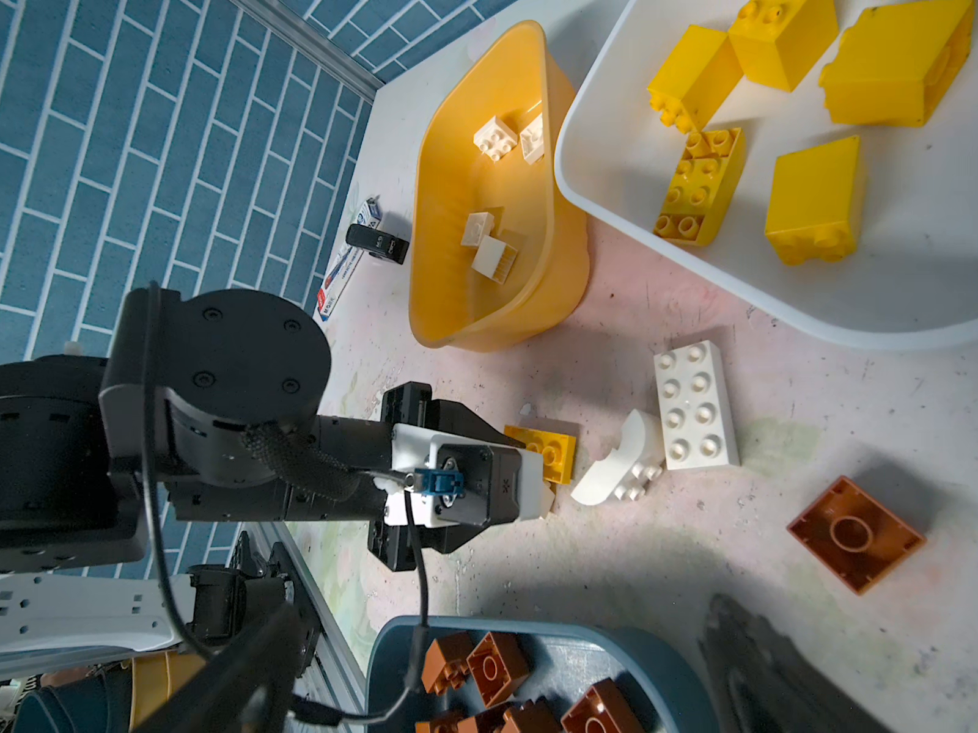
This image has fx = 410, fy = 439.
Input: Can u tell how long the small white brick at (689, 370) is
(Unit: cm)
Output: approximately 6.2 centimetres
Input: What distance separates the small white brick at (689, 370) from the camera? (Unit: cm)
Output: approximately 23.0 centimetres
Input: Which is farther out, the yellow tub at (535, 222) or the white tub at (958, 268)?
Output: the yellow tub
